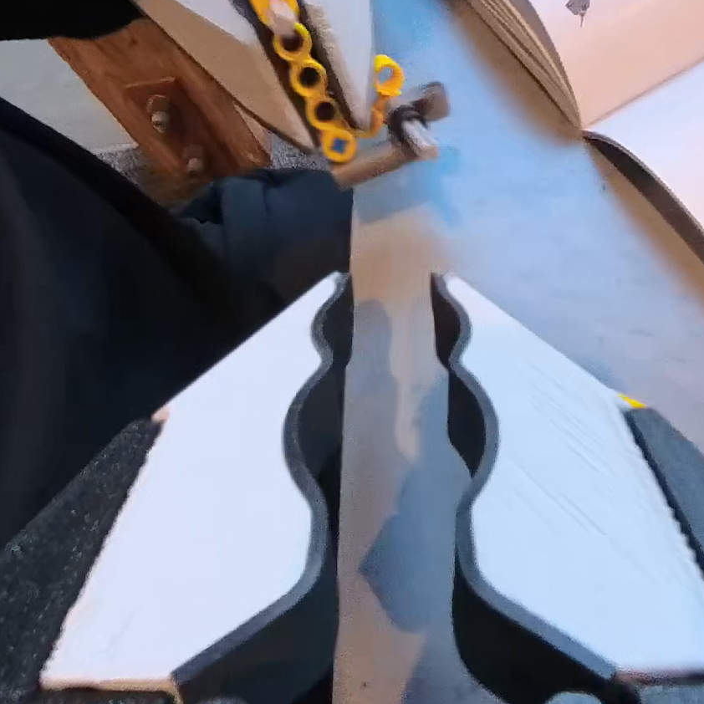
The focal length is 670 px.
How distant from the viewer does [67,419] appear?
0.720ft

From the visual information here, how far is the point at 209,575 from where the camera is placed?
0.241 feet

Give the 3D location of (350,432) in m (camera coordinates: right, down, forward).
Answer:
(0.000, 0.021, 0.172)

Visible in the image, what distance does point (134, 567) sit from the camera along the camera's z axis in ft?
0.25

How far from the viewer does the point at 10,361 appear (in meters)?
0.21

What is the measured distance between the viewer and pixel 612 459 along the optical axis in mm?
86

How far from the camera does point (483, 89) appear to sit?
19.9 cm

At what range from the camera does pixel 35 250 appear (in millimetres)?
232

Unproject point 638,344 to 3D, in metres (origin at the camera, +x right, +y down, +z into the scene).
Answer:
(0.070, -0.002, 0.159)

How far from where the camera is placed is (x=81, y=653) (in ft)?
0.22

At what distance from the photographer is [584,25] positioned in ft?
0.56

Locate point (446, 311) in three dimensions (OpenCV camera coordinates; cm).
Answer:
(1.8, -0.7, 12.5)

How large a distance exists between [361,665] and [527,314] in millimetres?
92

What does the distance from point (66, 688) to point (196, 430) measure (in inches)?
1.45
